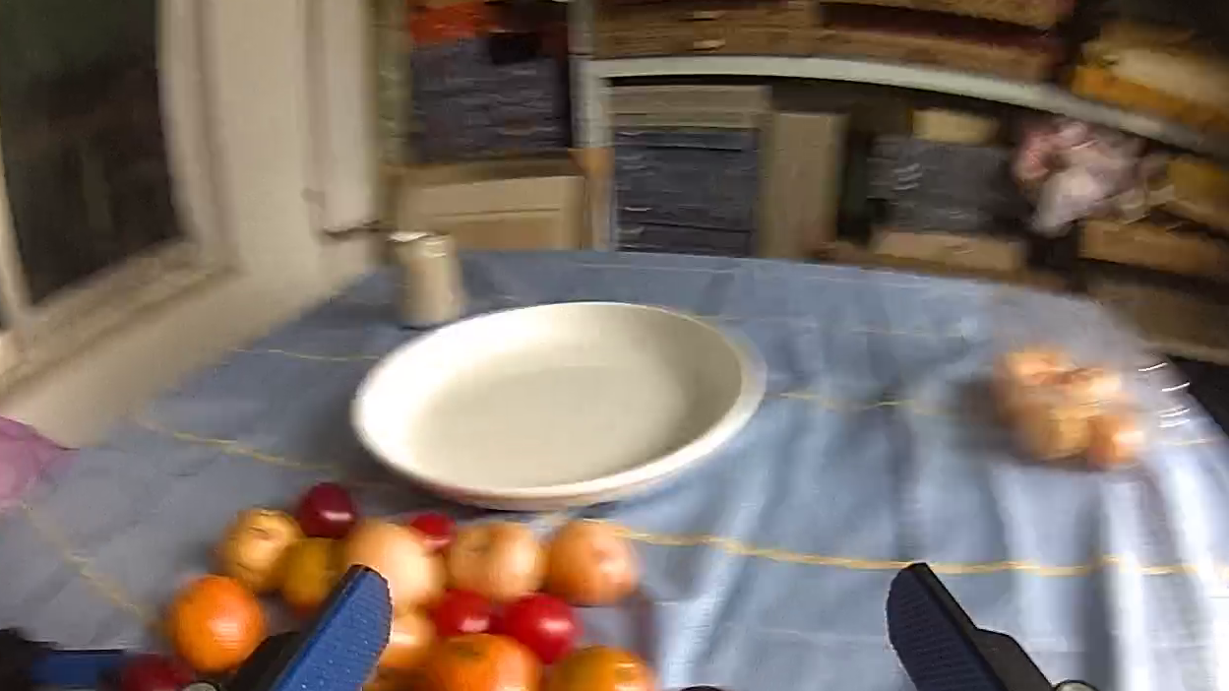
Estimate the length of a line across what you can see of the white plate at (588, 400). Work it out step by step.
Physical size: about 24.9 cm
Edges: (357, 432), (763, 378)
Size in the image = sqrt((763 - 357)^2 + (432 - 378)^2) = 410 px
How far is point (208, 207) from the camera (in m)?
1.17
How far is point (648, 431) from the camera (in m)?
0.38
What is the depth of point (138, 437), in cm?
40.2
